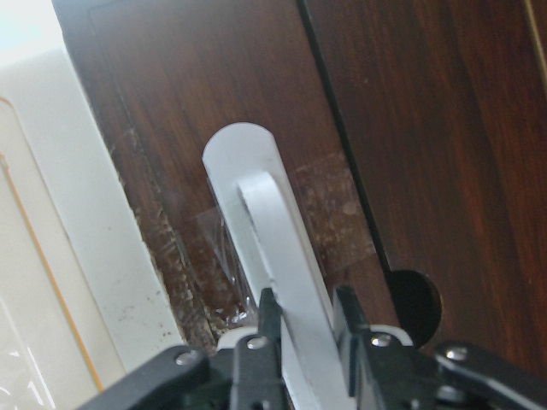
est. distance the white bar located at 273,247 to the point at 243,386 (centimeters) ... 6.4
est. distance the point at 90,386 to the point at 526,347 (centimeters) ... 20.1
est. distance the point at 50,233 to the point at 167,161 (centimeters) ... 5.5
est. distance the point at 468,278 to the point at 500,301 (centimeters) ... 2.1
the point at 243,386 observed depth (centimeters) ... 8.2
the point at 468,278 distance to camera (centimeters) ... 18.6
